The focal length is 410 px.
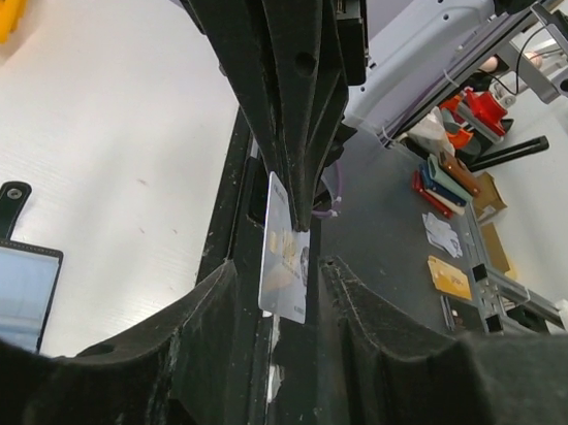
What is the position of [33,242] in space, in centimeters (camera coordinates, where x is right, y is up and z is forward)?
(-21.6, -2.6, 35.3)

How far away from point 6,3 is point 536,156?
2845 millimetres

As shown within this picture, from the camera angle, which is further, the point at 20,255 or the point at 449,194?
the point at 449,194

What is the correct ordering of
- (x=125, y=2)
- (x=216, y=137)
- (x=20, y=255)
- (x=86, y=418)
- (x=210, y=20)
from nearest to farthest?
(x=86, y=418) → (x=210, y=20) → (x=20, y=255) → (x=216, y=137) → (x=125, y=2)

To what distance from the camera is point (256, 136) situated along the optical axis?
17.7cm

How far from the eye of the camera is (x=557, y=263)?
214.6 centimetres

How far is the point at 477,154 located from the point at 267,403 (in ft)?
5.10

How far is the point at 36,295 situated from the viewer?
32.6cm

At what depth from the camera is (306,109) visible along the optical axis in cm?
16.5

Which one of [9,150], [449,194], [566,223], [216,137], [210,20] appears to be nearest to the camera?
[210,20]

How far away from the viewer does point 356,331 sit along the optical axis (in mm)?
76

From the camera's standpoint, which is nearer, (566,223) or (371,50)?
(371,50)

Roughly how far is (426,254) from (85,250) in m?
0.56

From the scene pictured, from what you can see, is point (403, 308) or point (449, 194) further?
point (449, 194)

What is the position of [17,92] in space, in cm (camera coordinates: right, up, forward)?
(-27.5, 12.4, 42.3)

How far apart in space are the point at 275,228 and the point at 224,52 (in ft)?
0.24

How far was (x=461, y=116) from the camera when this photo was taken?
51.16 inches

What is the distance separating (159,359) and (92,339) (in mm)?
321

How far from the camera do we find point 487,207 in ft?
8.39

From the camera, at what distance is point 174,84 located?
57.3 centimetres

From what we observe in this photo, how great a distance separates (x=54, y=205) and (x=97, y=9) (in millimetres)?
334

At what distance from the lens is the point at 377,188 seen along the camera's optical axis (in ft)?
2.44

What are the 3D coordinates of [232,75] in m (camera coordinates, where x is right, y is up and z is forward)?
(-0.020, 0.055, 0.163)
